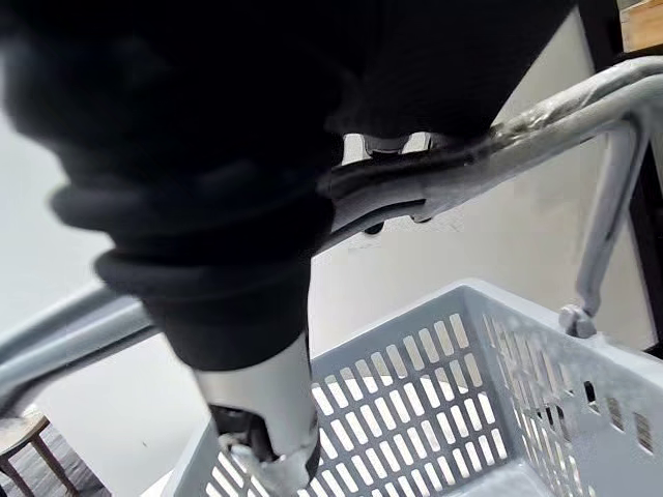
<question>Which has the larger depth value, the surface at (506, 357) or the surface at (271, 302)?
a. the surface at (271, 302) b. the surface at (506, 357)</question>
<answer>b.</answer>
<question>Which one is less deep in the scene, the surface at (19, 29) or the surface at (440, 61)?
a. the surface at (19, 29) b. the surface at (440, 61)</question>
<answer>a.</answer>
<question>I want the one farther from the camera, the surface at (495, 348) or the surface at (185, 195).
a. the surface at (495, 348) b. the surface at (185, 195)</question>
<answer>a.</answer>
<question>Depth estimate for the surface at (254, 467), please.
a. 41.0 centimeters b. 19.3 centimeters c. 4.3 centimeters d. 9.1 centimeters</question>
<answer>d.</answer>
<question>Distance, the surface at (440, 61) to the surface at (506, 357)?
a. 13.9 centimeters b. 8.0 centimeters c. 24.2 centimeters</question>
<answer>c.</answer>
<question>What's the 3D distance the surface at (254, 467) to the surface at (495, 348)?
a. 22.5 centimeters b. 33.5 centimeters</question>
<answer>a.</answer>
